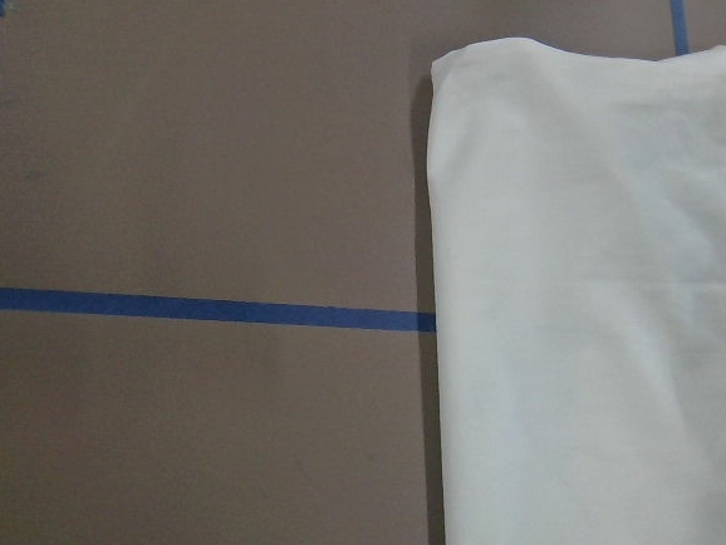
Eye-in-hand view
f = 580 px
Q: What's the depth to the spot at (162, 436), in mm? Answer in a sentence.
A: The camera is 262 millimeters from the spot at (162, 436).
Q: The spot at (353, 470) — depth, in mm? Answer in a sentence.
A: Its depth is about 273 millimeters.
Q: Is the gap between the camera and the spot at (112, 239) smaller than 100 millimeters? Write 1 for yes and 0 for no.
A: 0
